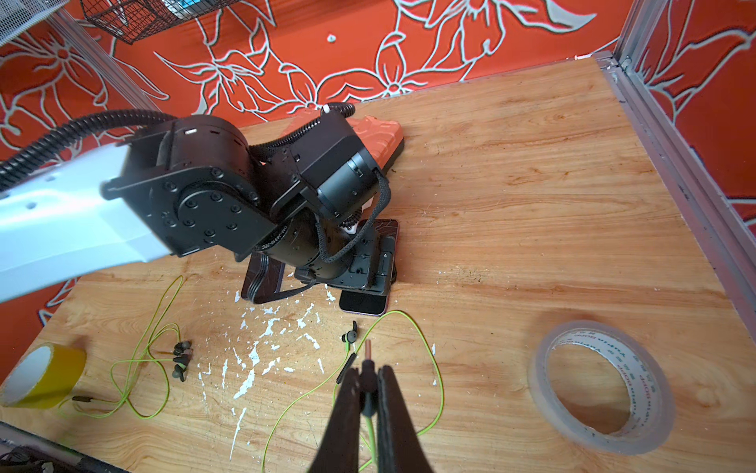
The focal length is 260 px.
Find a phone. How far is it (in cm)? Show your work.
Pixel: (358, 302)
Endpoints: (339, 300), (386, 306)
Size in pixels = √((386 - 339)² + (306 - 300)²) = 47 px
True size ≈ 7.1 cm
Distance = focal length · true size / size in pixels = 260 · 7.1 / 47 = 39.3 cm
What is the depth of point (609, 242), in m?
0.33
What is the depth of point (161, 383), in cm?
40.6
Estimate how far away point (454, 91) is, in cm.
57.7
